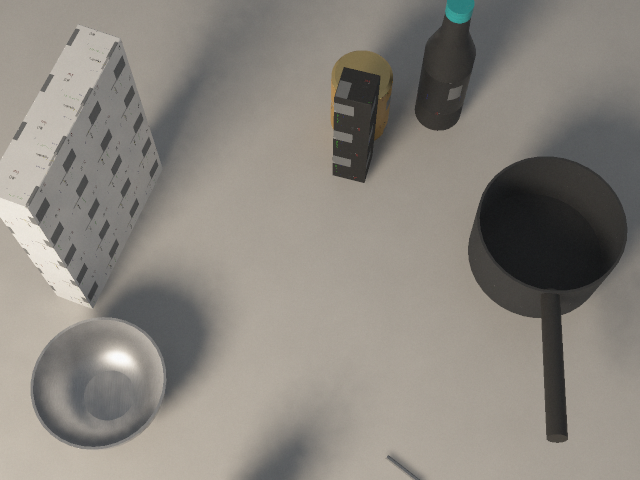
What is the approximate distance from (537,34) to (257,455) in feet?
2.199

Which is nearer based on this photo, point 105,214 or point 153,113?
point 105,214

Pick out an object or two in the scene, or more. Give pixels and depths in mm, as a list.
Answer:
- bottle [446, 68]: 1154 mm
- pot [546, 248]: 1217 mm

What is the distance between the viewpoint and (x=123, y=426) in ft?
3.702

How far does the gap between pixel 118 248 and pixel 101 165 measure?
16.8 centimetres

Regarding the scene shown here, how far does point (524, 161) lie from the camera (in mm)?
1161

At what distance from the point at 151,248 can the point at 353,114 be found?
0.308m

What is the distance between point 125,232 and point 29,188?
0.282 m

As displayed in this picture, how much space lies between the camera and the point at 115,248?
1.194m

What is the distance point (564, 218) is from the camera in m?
1.232

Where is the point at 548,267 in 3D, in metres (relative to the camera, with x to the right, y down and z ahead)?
(0.277, 0.033, 1.207)

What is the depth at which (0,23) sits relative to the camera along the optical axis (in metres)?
1.349

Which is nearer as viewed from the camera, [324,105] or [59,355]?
[59,355]

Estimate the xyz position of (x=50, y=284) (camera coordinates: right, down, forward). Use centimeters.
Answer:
(-31.3, 5.2, 115.9)

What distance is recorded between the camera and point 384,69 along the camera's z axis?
1.192 metres

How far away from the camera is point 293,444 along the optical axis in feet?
3.703

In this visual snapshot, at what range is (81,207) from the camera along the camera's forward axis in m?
1.049

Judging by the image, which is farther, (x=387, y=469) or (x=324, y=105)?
(x=324, y=105)
